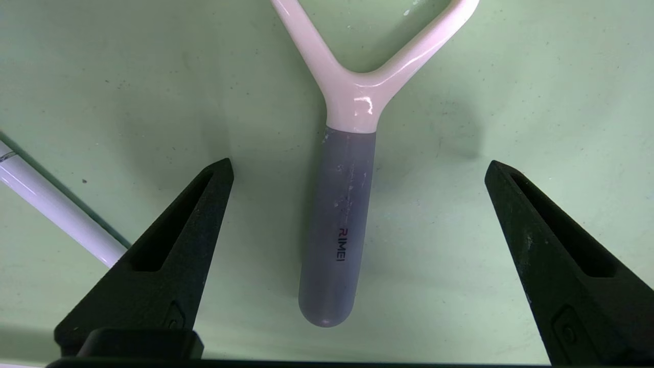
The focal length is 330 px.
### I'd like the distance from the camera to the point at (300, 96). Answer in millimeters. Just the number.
111

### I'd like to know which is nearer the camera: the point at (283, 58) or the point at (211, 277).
point at (283, 58)

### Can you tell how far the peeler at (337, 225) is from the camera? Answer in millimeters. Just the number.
110

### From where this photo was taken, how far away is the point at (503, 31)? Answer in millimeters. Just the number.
109

